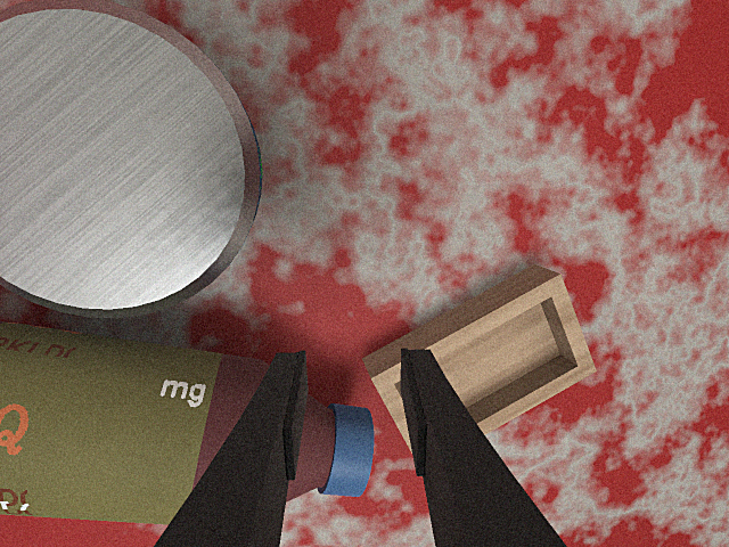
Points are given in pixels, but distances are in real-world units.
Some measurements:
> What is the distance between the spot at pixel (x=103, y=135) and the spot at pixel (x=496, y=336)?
6.0in
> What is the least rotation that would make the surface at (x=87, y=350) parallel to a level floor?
79 degrees
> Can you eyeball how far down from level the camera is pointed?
73 degrees
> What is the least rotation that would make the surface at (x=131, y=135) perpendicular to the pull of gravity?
0 degrees
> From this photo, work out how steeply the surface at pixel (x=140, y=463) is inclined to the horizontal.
14 degrees
